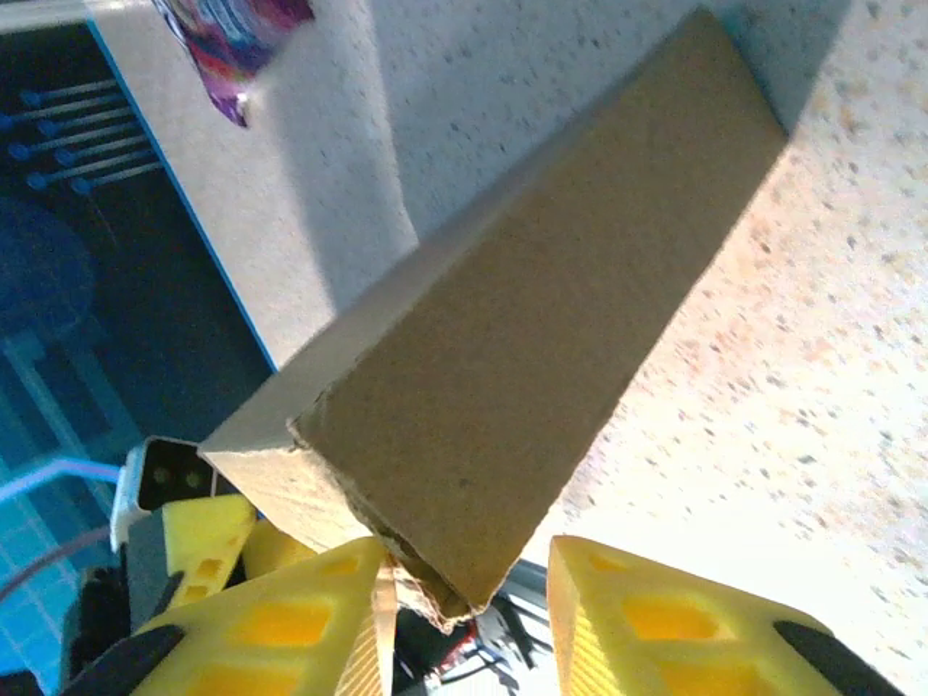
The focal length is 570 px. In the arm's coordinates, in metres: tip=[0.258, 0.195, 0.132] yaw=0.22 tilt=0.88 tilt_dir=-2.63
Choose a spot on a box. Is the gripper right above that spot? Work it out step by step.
Box: at (429, 424)
Where the gripper would land: (504, 540)
Gap right in the picture ~ -0.015 m
Gap up in the picture ~ 0.020 m
Picture right, in the arm's axes = (cos(yaw), sin(yaw)) = (cos(0.22), sin(0.22)) = (0.976, 0.218)
Picture up, in the arm's axes = (-sin(yaw), cos(yaw)) = (-0.218, 0.976)
Move = gap right * picture right + gap up * picture up = -0.015 * (0.976, 0.218) + 0.020 * (-0.218, 0.976) = (-0.019, 0.016) m
New position = tip + move = (0.258, 0.195) + (-0.019, 0.016) = (0.239, 0.211) m
Distance to move = sqrt((-0.019)**2 + 0.016**2) = 0.025 m
Lined up (within 0.02 m)? 0.025 >= 0.02, so no
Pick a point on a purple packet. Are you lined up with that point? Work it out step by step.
Purple packet: at (229, 36)
Where the gripper would land: (504, 540)
Gap right in the picture ~ -0.312 m
Gap up in the picture ~ 0.030 m
Picture right, in the arm's axes = (cos(yaw), sin(yaw)) = (cos(0.22), sin(0.22)) = (0.976, 0.218)
Picture up, in the arm's axes = (-sin(yaw), cos(yaw)) = (-0.218, 0.976)
Move = gap right * picture right + gap up * picture up = -0.312 * (0.976, 0.218) + 0.030 * (-0.218, 0.976) = (-0.311, -0.039) m
New position = tip + move = (0.258, 0.195) + (-0.311, -0.039) = (-0.053, 0.156) m
Distance to move = sqrt((-0.311)**2 + (-0.039)**2) = 0.313 m
Lined up (within 0.02 m)? 0.313 >= 0.02, so no
